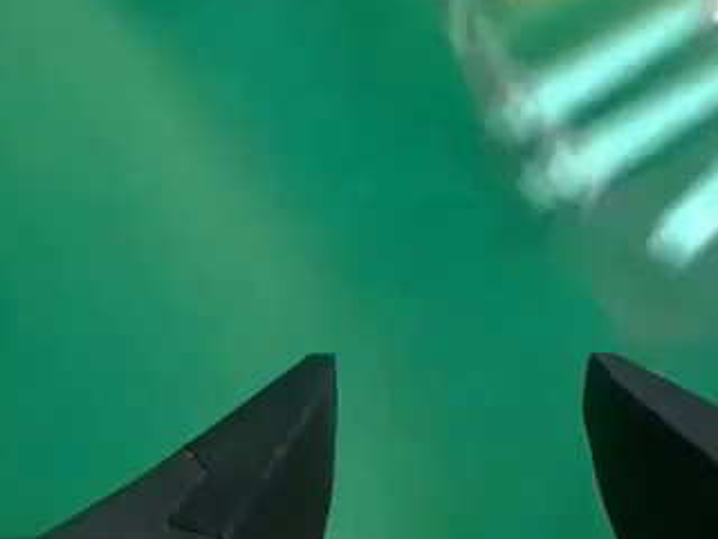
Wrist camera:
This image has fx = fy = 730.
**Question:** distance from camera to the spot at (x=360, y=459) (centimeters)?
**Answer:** 29.6 cm from the camera.

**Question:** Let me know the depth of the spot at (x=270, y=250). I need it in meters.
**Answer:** Depth: 0.343 m.

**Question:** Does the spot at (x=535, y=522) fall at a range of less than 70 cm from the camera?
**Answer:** Yes

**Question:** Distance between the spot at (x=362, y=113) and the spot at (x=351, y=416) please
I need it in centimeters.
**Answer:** The distance is about 15.2 cm.

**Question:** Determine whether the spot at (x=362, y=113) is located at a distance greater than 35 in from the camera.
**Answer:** No

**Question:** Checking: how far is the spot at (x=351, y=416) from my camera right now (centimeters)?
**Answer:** Somewhere near 30.4 cm.

